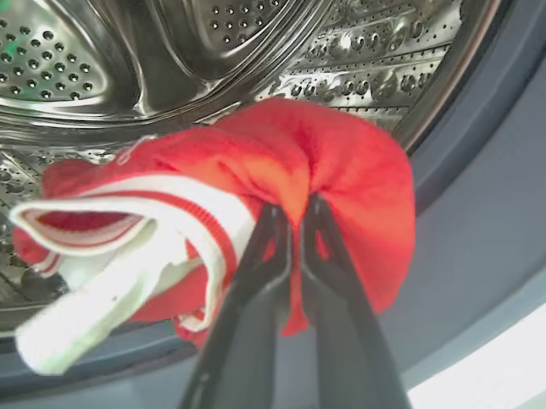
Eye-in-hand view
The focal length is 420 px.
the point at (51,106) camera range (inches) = 16.5
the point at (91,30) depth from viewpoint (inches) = 15.6
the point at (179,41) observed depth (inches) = 17.3
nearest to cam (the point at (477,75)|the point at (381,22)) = point at (477,75)
